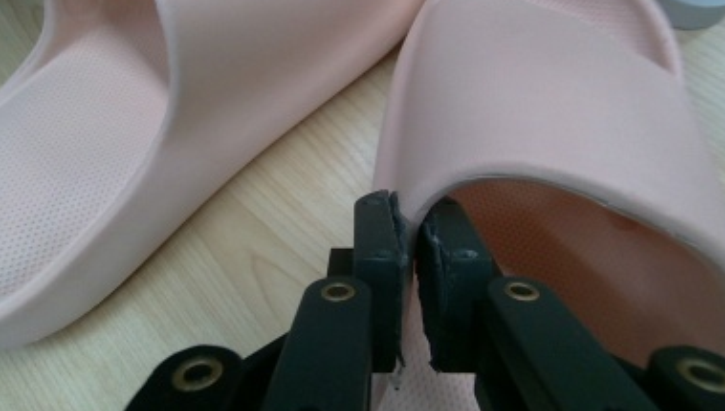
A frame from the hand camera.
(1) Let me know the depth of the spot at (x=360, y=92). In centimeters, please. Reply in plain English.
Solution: About 18.4cm from the camera.
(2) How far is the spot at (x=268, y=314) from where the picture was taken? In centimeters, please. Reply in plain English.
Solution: Roughly 15.8cm from the viewpoint.
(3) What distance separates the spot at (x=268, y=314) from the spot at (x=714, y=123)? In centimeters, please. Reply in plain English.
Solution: Close to 19.3cm.
